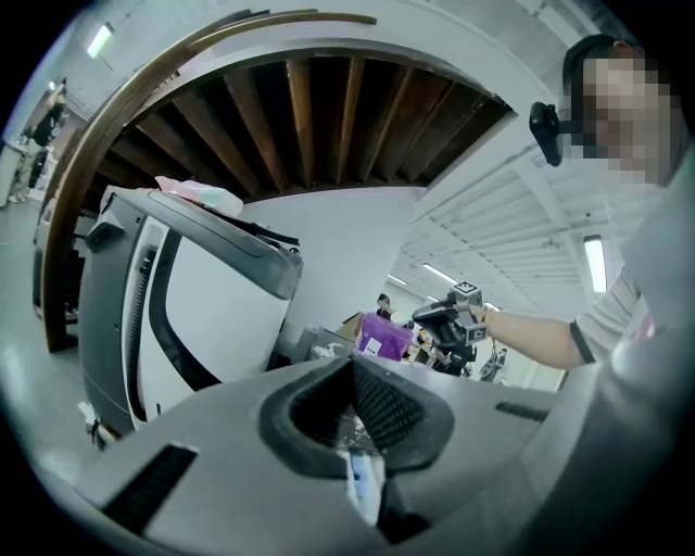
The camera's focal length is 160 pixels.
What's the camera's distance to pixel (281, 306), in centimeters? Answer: 40.7 cm.
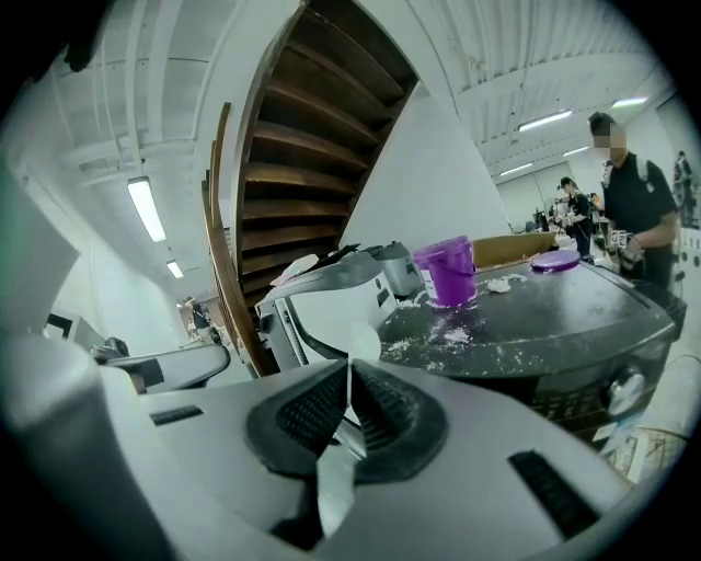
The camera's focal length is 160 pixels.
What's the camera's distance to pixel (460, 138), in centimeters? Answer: 106.2 cm.
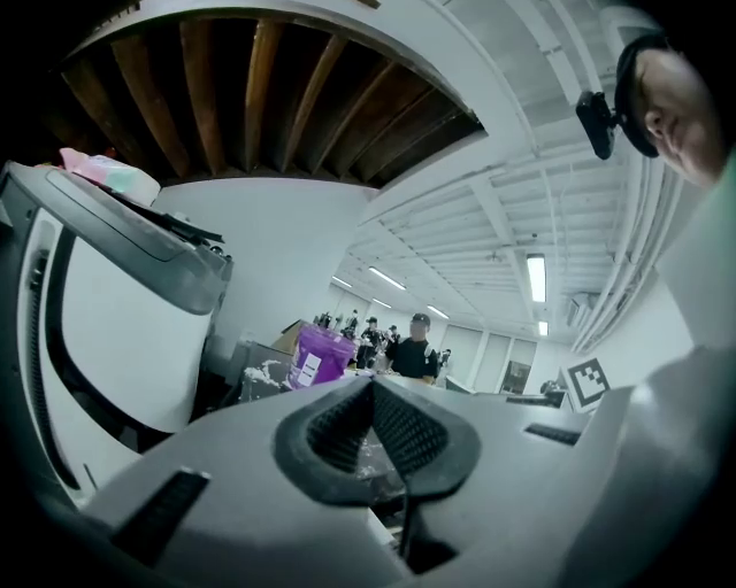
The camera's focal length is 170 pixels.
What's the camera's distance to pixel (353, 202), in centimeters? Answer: 173.5 cm.
